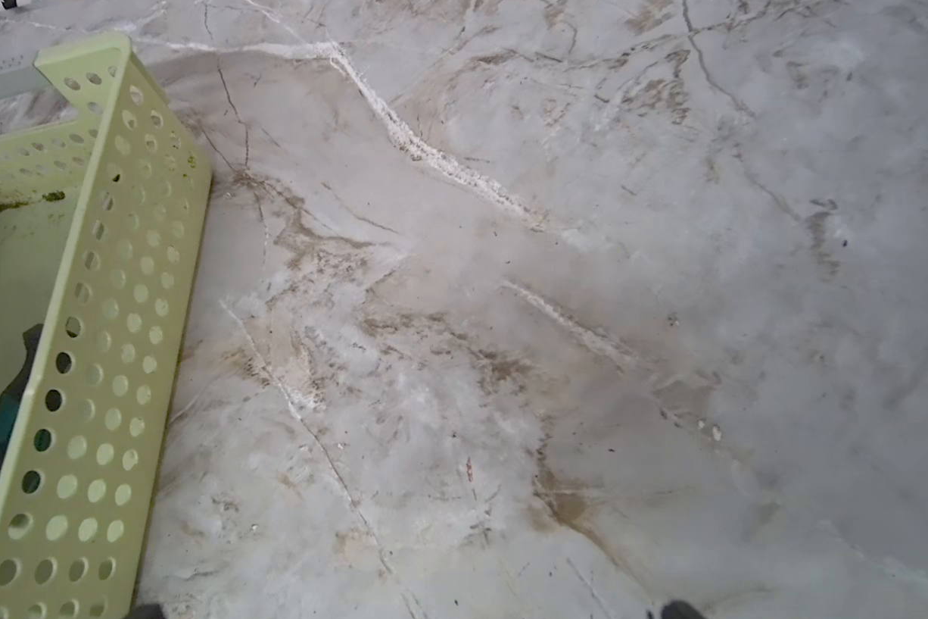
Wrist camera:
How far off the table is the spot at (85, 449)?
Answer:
Approx. 5.2 centimetres.
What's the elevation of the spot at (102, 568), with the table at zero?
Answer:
Approx. 2.7 centimetres.
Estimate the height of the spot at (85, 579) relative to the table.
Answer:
Approx. 3.6 centimetres.
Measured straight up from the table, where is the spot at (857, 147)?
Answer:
Approx. 0.0 centimetres.
